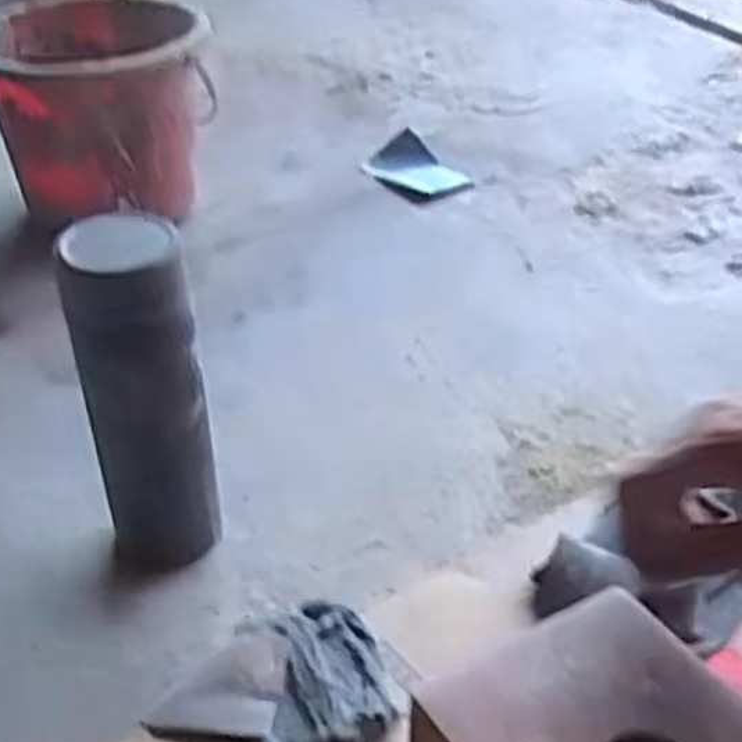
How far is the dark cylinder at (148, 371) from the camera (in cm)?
65.0
